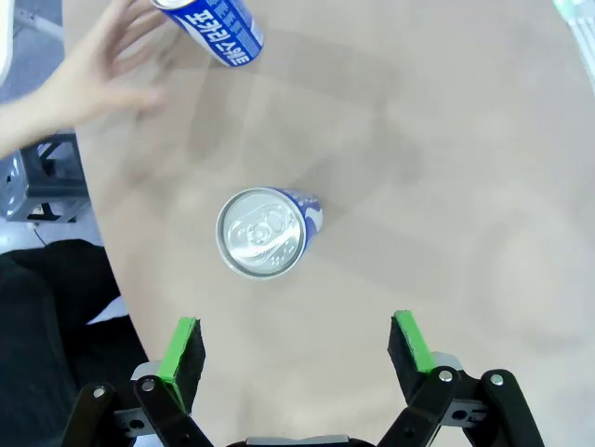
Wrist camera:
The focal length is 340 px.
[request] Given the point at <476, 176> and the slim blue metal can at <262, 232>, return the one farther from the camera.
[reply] The point at <476, 176>, by depth.
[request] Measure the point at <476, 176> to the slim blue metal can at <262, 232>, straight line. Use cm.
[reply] Estimated: 21.8 centimeters.
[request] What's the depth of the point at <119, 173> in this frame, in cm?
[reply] 33.7 centimeters or so.
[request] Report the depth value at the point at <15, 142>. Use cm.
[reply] I'd estimate 22.4 centimeters.
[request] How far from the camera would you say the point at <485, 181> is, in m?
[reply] Depth: 0.283 meters.
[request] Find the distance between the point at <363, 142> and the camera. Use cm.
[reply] That's 29.6 centimeters.
